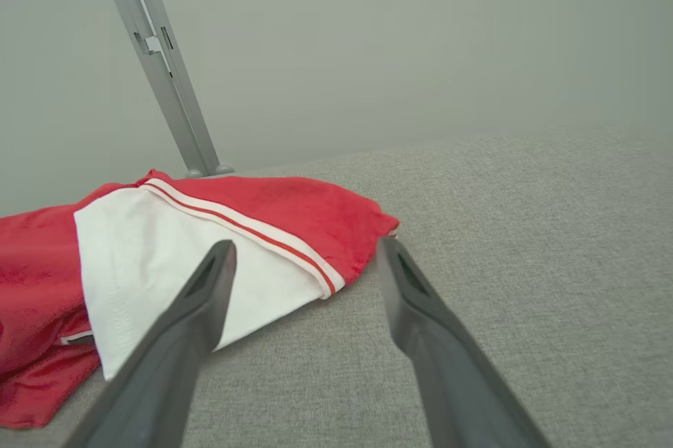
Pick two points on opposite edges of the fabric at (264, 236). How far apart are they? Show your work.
Real size ≈ 18.5 cm
Opposite edges: (83, 287), (377, 206)
Size in the image = √((377 − 83)² + (287 − 206)²) = 305 px
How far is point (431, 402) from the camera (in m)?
0.068
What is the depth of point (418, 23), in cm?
55.6
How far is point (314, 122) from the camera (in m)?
0.664
